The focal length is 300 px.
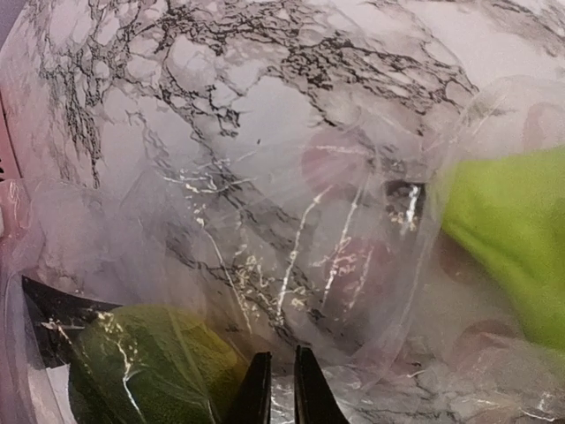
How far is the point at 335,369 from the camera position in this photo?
10.3cm

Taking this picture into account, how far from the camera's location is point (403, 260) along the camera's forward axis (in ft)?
0.32

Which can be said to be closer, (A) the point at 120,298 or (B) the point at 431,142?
(B) the point at 431,142

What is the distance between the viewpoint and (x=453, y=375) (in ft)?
0.29

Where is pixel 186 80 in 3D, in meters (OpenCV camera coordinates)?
(-0.042, -0.061, 0.131)

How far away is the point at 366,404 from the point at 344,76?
127 mm

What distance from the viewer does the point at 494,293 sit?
0.09 m

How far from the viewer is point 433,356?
91 mm

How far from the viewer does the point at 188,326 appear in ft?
0.30

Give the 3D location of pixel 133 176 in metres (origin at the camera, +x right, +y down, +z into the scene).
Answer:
(-0.071, -0.017, 0.140)

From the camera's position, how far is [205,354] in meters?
0.09

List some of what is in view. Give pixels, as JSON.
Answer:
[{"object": "bag film", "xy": [291, 230]}]

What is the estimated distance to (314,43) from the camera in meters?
0.11

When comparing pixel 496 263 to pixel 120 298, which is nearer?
pixel 496 263

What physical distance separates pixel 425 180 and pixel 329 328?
0.06 metres

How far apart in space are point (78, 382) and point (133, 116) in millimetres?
126

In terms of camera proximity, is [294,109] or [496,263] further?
[294,109]

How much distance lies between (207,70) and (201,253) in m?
0.08
